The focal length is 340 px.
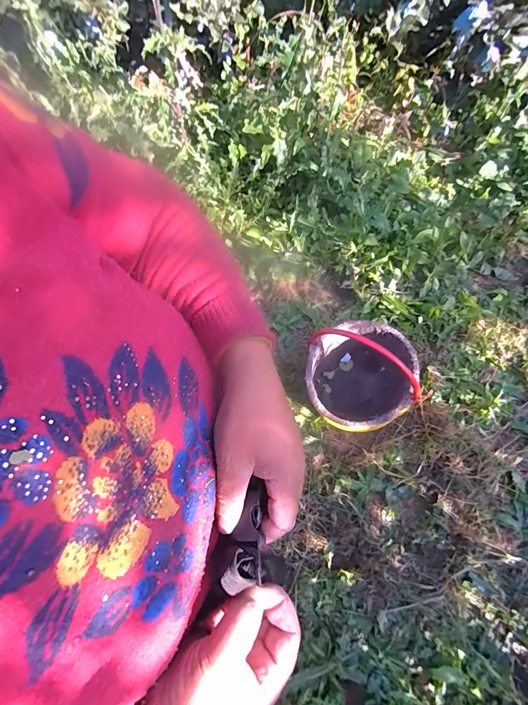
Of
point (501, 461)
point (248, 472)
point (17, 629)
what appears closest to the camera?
point (17, 629)

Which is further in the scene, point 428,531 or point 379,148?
point 379,148

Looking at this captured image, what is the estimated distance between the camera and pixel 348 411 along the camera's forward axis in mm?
1343

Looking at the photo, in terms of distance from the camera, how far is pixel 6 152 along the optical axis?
184 mm

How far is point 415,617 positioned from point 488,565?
0.926 feet

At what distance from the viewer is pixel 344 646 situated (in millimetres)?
993

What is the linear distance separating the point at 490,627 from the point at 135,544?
1.318 metres

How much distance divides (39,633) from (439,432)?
4.296 feet

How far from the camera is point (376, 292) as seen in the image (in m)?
1.505

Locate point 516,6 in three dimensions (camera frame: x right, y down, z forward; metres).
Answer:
(1.070, -1.461, 1.453)

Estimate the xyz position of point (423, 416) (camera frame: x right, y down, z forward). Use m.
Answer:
(0.593, 0.238, 1.279)

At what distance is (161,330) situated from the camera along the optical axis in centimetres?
24.6

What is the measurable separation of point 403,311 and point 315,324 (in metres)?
0.377

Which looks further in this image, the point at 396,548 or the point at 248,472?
the point at 396,548

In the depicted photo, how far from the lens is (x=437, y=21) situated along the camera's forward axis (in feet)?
5.633

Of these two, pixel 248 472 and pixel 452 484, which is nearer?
pixel 248 472

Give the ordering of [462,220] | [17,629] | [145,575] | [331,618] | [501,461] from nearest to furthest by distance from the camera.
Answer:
1. [17,629]
2. [145,575]
3. [331,618]
4. [501,461]
5. [462,220]

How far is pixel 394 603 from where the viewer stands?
41.65 inches

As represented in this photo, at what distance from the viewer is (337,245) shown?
1.558 m

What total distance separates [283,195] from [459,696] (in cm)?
194.1

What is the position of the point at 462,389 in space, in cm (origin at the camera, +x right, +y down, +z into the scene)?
(75.7, 14.0, 131.2)

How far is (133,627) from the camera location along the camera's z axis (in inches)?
7.27

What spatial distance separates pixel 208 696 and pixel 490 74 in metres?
2.525
